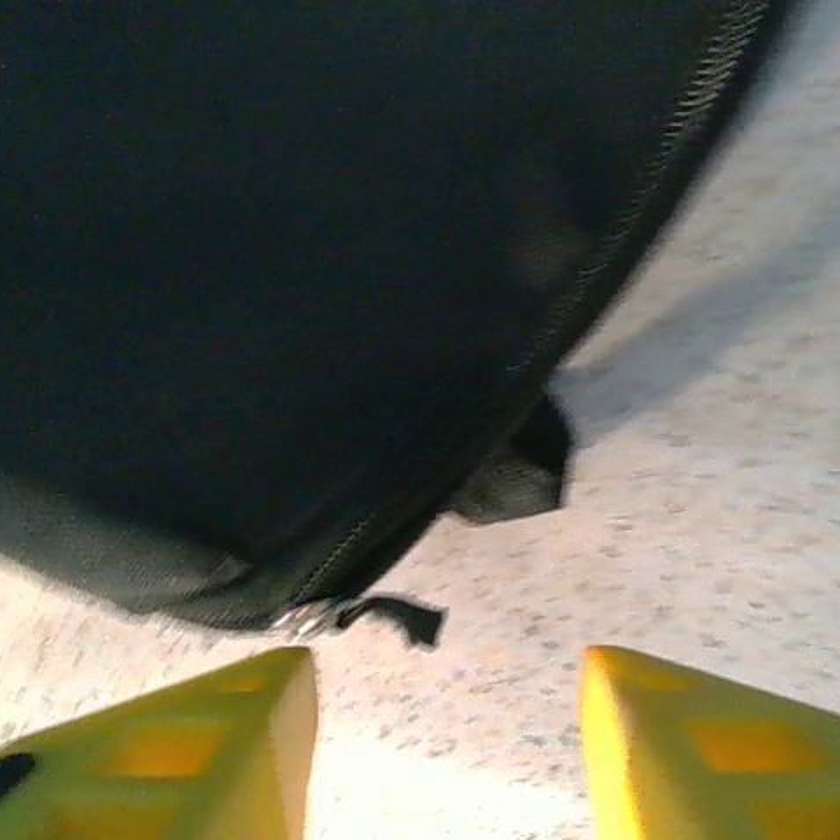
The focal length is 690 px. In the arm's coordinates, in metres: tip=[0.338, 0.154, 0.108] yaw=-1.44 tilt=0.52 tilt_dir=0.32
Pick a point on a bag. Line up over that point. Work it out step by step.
Bag: at (244, 275)
Spot straight below the gripper: (486, 569)
Gap right in the picture ≈ -0.040 m
Gap up in the picture ≈ 0.065 m
Picture right, in the arm's axes = (cos(yaw), sin(yaw)) = (cos(-1.44), sin(-1.44)) = (0.130, -0.991)
Picture up, in the arm's axes = (-sin(yaw), cos(yaw)) = (0.991, 0.130)
Move = gap right × picture right + gap up × picture up = -0.040 × (0.130, -0.991) + 0.065 × (0.991, 0.130) = (0.059, 0.048) m
Target = tip + move = (0.338, 0.154) + (0.059, 0.048) = (0.397, 0.202) m
Length of the move = √(0.059² + 0.048²) = 0.076 m
Lined up before the move (within 0.02 m)? 0.076 ≥ 0.02, so no
